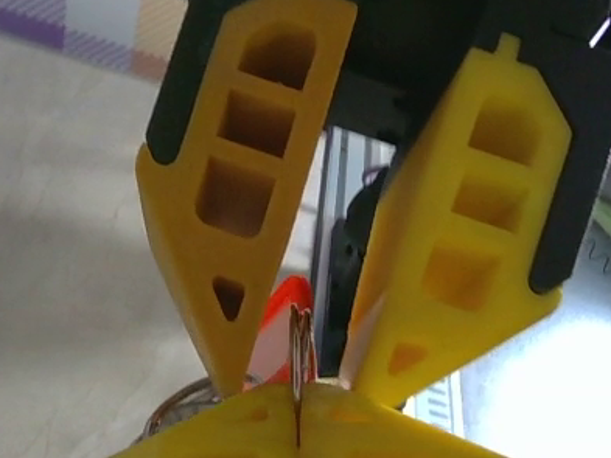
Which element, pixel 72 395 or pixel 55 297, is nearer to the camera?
pixel 72 395

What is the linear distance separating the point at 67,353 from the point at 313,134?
0.401 meters

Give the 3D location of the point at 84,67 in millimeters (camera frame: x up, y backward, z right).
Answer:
(183, -672, -249)

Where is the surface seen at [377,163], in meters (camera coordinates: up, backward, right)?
(0.077, -0.713, 0.083)

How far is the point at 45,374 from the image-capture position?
425mm

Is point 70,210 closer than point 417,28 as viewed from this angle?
No

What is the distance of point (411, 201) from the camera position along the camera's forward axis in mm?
99

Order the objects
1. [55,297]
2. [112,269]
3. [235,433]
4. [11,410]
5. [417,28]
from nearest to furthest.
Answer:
[235,433] < [417,28] < [11,410] < [55,297] < [112,269]

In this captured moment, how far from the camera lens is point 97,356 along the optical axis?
44.5cm

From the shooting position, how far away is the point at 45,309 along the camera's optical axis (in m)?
0.458

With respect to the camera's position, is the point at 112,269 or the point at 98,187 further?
the point at 98,187

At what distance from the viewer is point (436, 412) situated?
506 mm

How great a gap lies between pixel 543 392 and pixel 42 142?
516 millimetres

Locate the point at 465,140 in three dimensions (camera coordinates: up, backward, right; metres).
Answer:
(0.014, -0.094, 0.025)

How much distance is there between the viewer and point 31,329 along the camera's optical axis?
44.4 centimetres

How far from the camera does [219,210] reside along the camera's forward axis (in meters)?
0.101

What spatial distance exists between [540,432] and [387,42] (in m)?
0.487

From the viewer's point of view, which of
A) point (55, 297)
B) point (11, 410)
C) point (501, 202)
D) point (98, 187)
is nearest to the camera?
point (501, 202)

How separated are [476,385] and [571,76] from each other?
1.579 ft

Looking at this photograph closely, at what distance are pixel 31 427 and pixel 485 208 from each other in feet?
1.267

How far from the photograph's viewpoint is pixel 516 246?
0.304 feet

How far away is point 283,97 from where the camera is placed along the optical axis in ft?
0.306

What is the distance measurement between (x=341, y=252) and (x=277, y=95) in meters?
0.473
